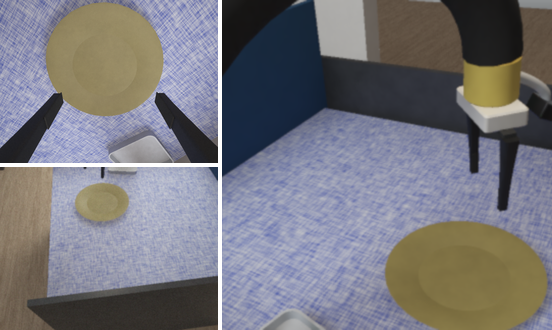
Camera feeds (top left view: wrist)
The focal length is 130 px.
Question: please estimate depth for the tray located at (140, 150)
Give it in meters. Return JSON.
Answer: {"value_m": 0.410}

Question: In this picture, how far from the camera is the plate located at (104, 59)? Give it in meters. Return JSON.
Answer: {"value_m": 0.289}

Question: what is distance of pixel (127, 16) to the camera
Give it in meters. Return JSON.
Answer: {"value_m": 0.243}

